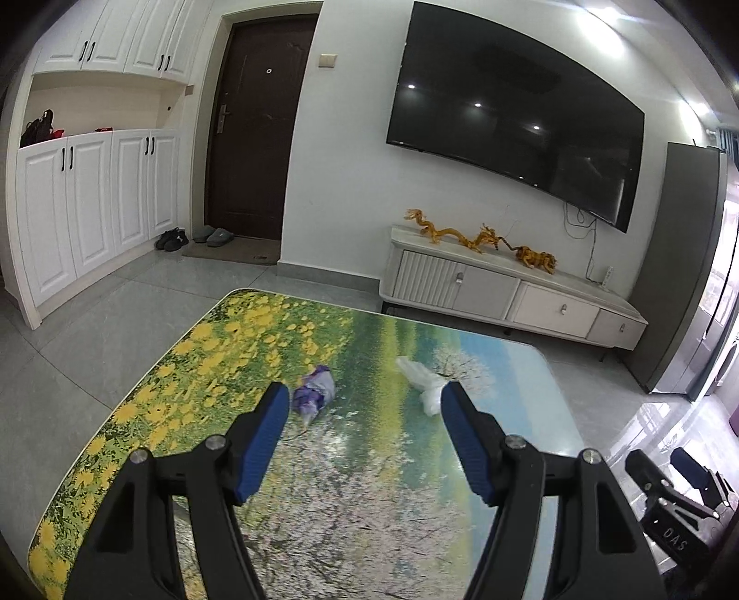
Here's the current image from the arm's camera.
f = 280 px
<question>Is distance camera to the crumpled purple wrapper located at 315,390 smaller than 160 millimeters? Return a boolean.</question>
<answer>false</answer>
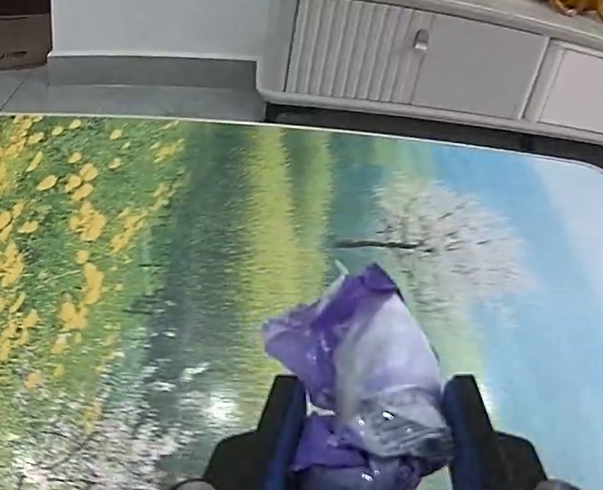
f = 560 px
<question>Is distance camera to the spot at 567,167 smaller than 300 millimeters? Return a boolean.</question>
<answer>false</answer>
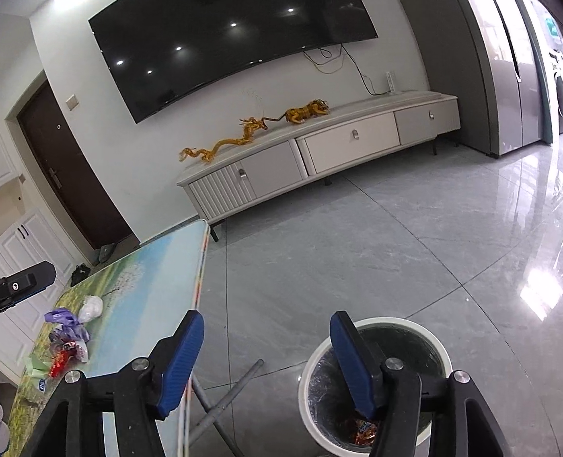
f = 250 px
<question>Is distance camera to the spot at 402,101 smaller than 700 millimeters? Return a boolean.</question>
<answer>false</answer>
